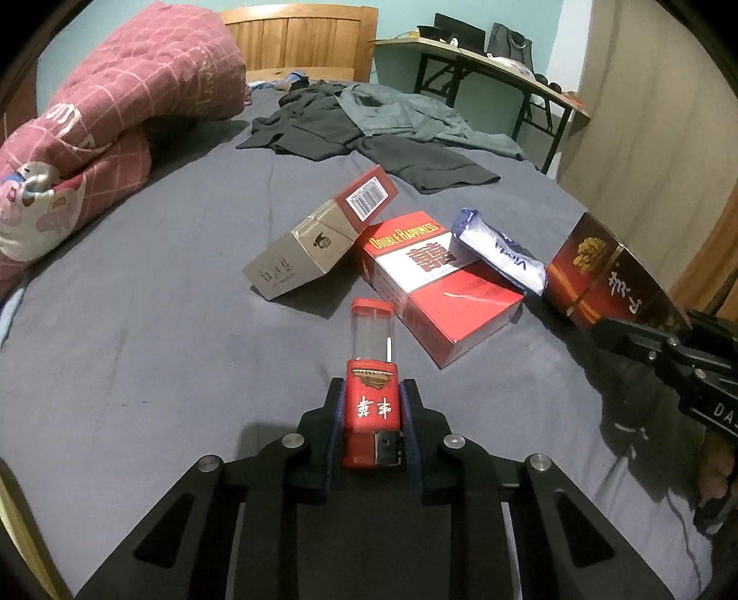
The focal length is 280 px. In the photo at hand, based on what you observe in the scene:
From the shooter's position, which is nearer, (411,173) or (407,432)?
(407,432)

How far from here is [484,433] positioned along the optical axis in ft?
0.39

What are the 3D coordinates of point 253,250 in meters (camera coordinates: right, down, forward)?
(-0.079, -0.047, 0.176)

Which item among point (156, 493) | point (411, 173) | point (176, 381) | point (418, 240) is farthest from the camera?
point (411, 173)

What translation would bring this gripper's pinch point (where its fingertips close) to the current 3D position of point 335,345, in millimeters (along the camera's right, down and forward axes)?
(-18, -23, 11)

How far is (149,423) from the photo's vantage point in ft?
0.33

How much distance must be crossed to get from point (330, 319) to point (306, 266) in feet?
0.11

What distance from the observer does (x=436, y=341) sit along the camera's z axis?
0.13 metres

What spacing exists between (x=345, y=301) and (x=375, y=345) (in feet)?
0.14

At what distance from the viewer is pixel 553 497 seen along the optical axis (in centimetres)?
4.8

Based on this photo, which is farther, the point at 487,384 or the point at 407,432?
the point at 487,384

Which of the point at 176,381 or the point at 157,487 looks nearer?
the point at 157,487

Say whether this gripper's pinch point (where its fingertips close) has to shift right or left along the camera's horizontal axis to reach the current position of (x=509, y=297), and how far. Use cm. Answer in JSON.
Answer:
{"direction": "right", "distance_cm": 7.3}

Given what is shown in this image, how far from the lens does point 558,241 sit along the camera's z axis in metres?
0.25

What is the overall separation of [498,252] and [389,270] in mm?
60

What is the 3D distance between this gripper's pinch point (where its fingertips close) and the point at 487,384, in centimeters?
5.8

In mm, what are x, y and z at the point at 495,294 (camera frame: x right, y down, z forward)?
(64, -14, 144)

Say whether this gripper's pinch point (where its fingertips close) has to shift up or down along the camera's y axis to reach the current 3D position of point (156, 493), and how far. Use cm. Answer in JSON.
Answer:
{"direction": "down", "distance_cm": 3.7}

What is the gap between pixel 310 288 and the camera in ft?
0.54

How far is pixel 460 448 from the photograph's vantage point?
0.226ft

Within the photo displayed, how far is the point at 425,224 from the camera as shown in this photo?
0.18 m

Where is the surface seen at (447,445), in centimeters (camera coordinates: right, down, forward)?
(2.0, 3.3, 7.0)

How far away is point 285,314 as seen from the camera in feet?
0.49

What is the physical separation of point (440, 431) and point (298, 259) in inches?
3.69

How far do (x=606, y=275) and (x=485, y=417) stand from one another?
0.11 meters

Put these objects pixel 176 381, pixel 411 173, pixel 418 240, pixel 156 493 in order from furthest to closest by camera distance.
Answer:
pixel 411 173
pixel 418 240
pixel 176 381
pixel 156 493

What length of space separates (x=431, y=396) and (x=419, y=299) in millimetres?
46
